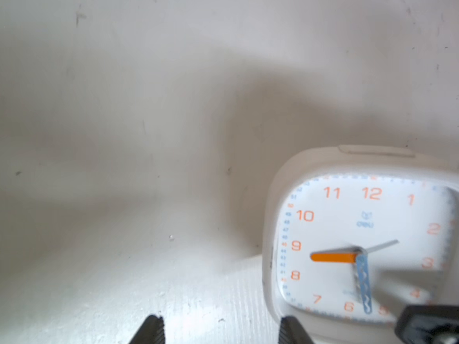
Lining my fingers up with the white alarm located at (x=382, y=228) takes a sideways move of 0.082 m to the right.
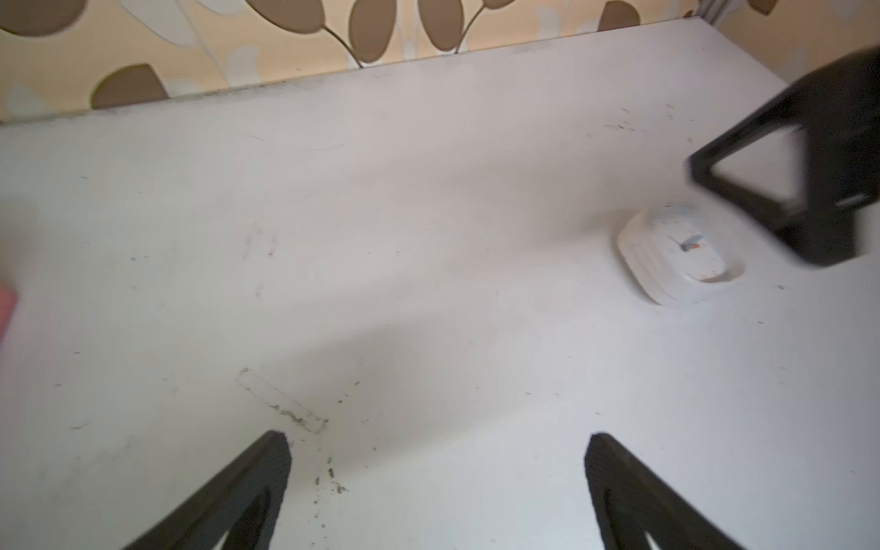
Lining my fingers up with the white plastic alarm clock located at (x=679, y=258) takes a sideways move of 0.219 m to the right.
